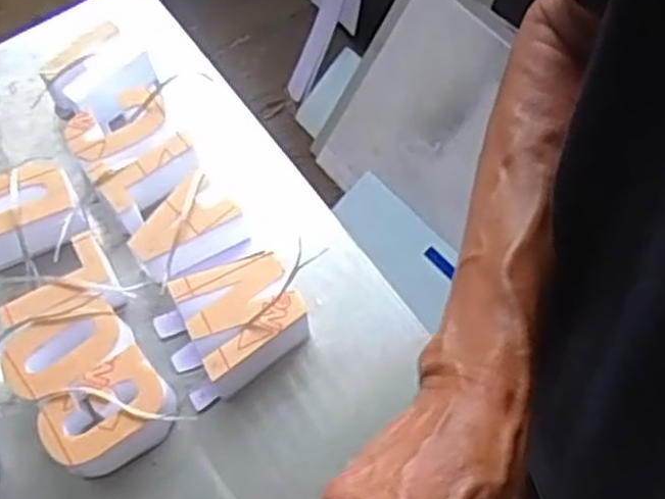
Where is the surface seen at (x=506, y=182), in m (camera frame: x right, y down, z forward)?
(0.088, -0.034, 0.397)

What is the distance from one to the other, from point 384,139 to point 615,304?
115.3 cm

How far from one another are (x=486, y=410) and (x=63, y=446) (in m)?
0.329

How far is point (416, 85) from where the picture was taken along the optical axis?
141.9 cm

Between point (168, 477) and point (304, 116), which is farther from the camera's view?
point (304, 116)

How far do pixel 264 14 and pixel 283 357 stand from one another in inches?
50.39

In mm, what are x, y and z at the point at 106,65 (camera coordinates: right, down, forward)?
(-198, -162, 699)

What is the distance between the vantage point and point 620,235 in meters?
0.316

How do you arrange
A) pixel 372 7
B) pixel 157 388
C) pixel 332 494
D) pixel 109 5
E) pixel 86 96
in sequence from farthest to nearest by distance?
1. pixel 372 7
2. pixel 109 5
3. pixel 86 96
4. pixel 157 388
5. pixel 332 494

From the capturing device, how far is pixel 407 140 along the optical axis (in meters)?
1.438

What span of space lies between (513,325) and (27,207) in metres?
0.426

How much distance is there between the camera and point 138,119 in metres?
0.672

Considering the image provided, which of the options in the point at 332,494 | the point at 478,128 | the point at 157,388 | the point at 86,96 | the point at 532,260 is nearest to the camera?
the point at 332,494

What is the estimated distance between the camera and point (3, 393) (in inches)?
23.71

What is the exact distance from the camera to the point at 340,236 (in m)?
0.642

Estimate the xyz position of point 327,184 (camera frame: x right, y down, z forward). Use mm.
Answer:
(-9, -128, 1538)

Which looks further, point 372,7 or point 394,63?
point 372,7

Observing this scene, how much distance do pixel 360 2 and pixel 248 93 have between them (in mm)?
315

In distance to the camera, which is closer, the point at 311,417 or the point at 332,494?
the point at 332,494

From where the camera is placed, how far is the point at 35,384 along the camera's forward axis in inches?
22.06

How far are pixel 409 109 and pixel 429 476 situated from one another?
1.182 meters

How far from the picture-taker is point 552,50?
417 millimetres

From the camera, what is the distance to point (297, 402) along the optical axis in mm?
603
